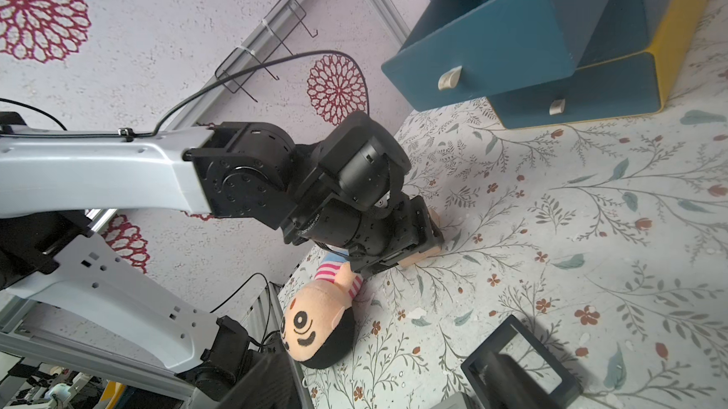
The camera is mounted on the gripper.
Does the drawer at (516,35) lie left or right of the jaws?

Right.

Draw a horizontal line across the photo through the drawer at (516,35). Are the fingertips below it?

Yes.

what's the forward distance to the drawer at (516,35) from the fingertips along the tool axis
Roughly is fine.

7 in.

